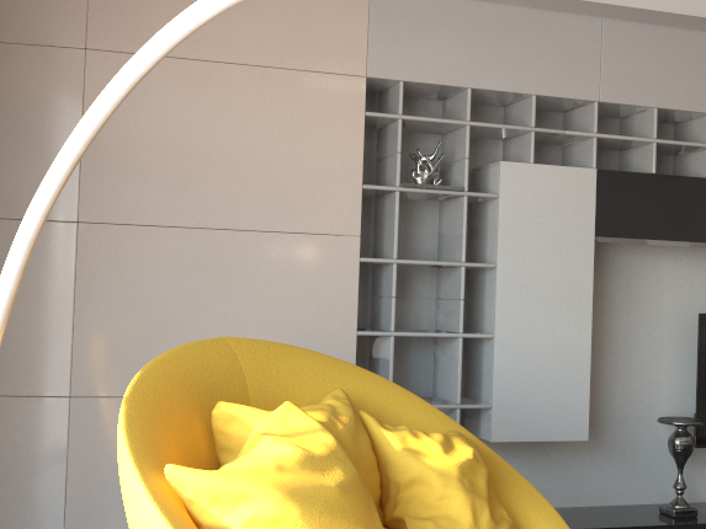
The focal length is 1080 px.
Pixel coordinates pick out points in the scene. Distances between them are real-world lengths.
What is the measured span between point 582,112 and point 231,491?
128 inches

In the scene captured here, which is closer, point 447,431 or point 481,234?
point 447,431

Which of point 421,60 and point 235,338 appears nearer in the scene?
point 235,338

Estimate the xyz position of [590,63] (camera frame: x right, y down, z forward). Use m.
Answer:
(1.12, -0.95, 5.02)

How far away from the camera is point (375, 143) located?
16.8 feet

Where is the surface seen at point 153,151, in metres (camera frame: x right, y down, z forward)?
(-0.81, -0.46, 4.53)

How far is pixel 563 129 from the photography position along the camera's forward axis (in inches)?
211

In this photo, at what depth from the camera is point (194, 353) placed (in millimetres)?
3138

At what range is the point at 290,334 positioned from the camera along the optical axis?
15.3 ft

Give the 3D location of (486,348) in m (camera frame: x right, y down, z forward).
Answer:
(0.62, 0.39, 4.98)

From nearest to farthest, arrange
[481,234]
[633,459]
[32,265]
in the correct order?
[32,265] → [481,234] → [633,459]

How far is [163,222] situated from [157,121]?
0.41 metres

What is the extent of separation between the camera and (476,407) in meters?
4.85

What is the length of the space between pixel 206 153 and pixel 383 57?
887 millimetres

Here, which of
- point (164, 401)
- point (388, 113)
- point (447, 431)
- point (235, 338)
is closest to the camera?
point (164, 401)

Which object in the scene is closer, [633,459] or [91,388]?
[91,388]

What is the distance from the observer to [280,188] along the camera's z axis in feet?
15.3

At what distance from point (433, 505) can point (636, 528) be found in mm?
2186

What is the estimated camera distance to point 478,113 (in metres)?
5.26

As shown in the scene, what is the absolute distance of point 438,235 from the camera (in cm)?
520

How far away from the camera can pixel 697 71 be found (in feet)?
16.9

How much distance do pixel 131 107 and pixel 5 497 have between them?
5.32ft

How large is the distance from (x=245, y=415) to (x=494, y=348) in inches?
83.4
